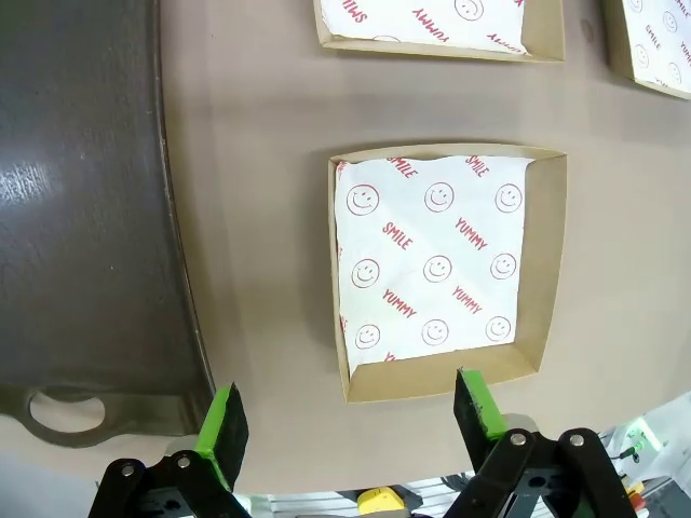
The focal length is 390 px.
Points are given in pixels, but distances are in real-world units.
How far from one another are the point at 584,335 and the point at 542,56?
20.6 cm

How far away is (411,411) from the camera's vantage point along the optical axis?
0.270 m

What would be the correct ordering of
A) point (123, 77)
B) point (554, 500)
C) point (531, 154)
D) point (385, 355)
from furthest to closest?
1. point (385, 355)
2. point (531, 154)
3. point (123, 77)
4. point (554, 500)

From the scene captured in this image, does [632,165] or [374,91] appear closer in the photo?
[374,91]

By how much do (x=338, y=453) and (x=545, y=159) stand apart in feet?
0.830

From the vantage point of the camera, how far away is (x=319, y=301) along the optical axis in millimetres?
232

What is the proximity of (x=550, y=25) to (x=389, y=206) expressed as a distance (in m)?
0.143

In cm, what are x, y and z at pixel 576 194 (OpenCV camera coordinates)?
(15.0, -4.5, 22.1)

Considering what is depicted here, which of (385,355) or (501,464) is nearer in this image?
(501,464)

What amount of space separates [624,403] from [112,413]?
45.3 centimetres

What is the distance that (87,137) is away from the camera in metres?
0.181

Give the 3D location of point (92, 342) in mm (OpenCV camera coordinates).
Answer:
(-172, 54, 225)

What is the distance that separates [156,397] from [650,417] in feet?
2.432

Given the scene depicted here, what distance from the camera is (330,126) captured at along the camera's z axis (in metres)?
0.198

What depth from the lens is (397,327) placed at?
0.243m

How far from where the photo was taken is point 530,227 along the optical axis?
22.2cm

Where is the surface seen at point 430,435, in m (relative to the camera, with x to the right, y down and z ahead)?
(0.067, 0.134, 0.281)

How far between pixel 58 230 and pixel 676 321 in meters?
0.505

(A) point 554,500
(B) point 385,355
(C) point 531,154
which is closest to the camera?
(A) point 554,500

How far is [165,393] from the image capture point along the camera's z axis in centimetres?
24.4

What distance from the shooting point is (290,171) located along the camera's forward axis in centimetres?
20.4

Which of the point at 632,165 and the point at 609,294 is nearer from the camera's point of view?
the point at 632,165

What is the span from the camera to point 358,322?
23.9cm
